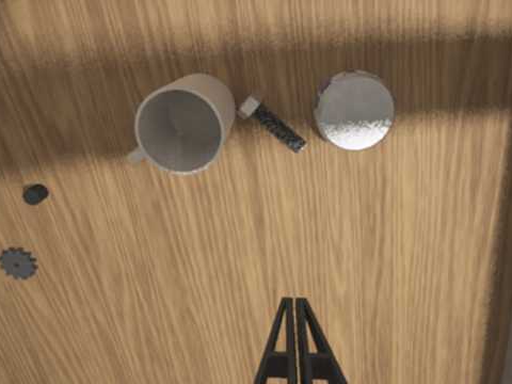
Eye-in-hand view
(1) Distance from the jaw tips to the mug near (184, 125) along the approach axis? Measure in cm.
Solution: Estimated 31.4 cm.
(2) How far to go forward till I'm level with the can? Measure in cm.
Solution: The can: 28.6 cm.
(3) how to center the jaws on the spot at pixel (348, 98)? left or right, up or down, how much
Measure in cm.
Solution: Translate 6.8 cm to the right and 2.5 cm up.
